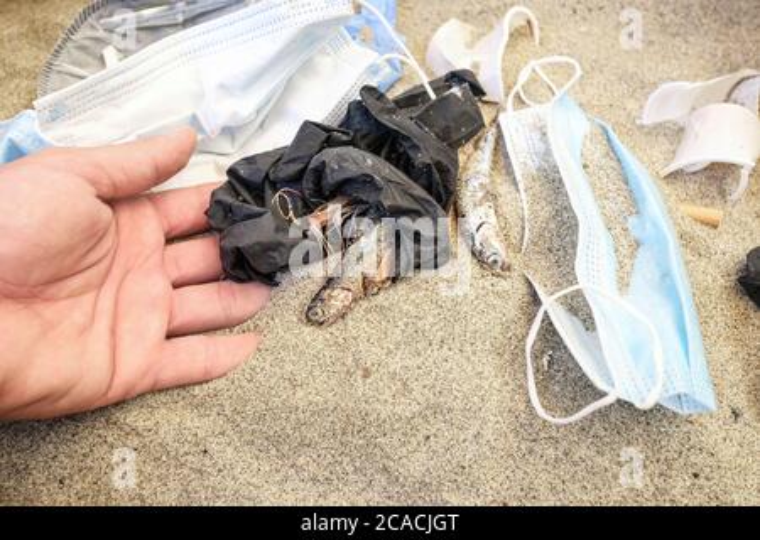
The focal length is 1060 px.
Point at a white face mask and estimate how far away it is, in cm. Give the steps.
Pixel: (298, 105)
Opposite edges: (161, 188), (375, 53)
Span in pixels = √((375 − 161)² + (188 − 53)²) = 253 px
Actual span ≈ 12.7 cm
Distance from the camera = focal length × actual span ÷ span in pixels = 1060 × 12.7 ÷ 253 = 53.2 cm
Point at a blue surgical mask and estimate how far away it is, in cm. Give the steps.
Pixel: (654, 294)
Opposite edges: (542, 61), (671, 409)
Span in pixels = √((671 − 542)² + (409 − 61)²) = 371 px
Actual span ≈ 16.1 cm
Distance from the camera = focal length × actual span ÷ span in pixels = 1060 × 16.1 ÷ 371 = 46.0 cm
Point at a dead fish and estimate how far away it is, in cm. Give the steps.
Pixel: (482, 206)
Opposite edges: (487, 267), (488, 129)
Span in pixels = √((488 − 487)² + (267 − 129)²) = 138 px
Actual span ≈ 6.6 cm
Distance from the camera = focal length × actual span ÷ span in pixels = 1060 × 6.6 ÷ 138 = 50.7 cm
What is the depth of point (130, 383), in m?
0.459
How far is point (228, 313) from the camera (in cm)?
48.4
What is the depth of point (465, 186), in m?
0.515
